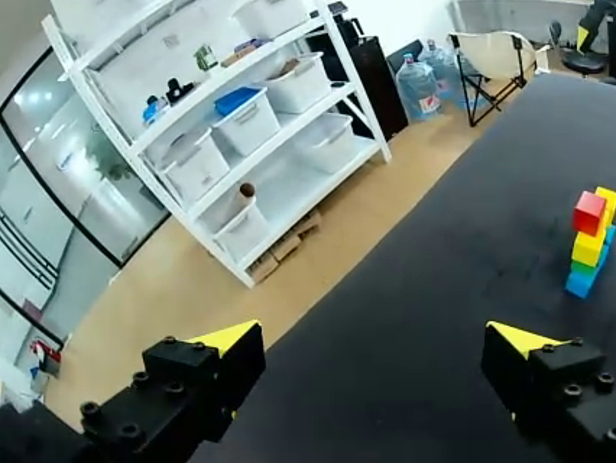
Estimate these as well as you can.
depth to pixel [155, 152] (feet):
5.0
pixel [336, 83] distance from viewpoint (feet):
4.9
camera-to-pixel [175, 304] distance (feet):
6.1
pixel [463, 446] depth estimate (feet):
0.7
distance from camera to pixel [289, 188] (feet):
5.8
